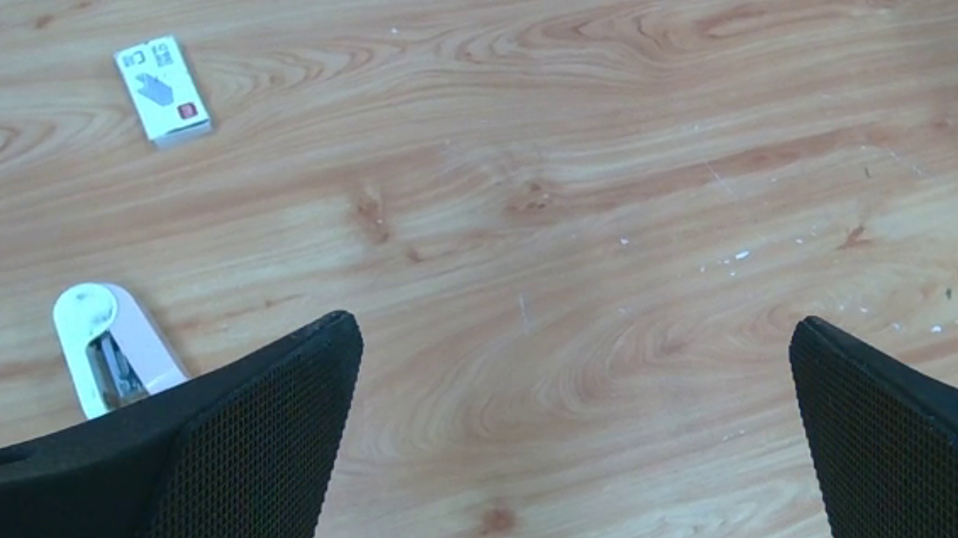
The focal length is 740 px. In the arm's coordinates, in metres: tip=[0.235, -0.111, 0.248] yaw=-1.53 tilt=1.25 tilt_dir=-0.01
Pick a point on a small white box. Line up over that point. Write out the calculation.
Small white box: pixel (165, 99)
Where the gripper would land: (498, 441)
Offset right in the image: about -0.185 m
Offset up in the image: about 0.164 m
Image right, in the arm's axes = (cos(yaw), sin(yaw)) = (cos(-1.53), sin(-1.53)) = (0.041, -0.999)
Image up, in the arm's axes = (-sin(yaw), cos(yaw)) = (0.999, 0.041)
Move = offset right * image right + offset up * image up = -0.185 * (0.041, -0.999) + 0.164 * (0.999, 0.041) = (0.156, 0.192) m
Target = tip + move = (0.235, -0.111) + (0.156, 0.192) = (0.391, 0.081) m
Distance to move = sqrt(0.156^2 + 0.192^2) = 0.247 m
Lined up to begin with (within 0.02 m)? 0.247 >= 0.02, so no
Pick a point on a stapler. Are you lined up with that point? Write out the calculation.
Stapler: pixel (121, 358)
Where the gripper would land: (498, 441)
Offset right in the image: about -0.177 m
Offset up in the image: about 0.028 m
Image right, in the arm's axes = (cos(yaw), sin(yaw)) = (cos(-1.53), sin(-1.53)) = (0.041, -0.999)
Image up, in the arm's axes = (-sin(yaw), cos(yaw)) = (0.999, 0.041)
Move = offset right * image right + offset up * image up = -0.177 * (0.041, -0.999) + 0.028 * (0.999, 0.041) = (0.021, 0.178) m
Target = tip + move = (0.235, -0.111) + (0.021, 0.178) = (0.256, 0.067) m
Distance to move = sqrt(0.021^2 + 0.178^2) = 0.179 m
Lined up (within 0.02 m)? 0.179 >= 0.02, so no
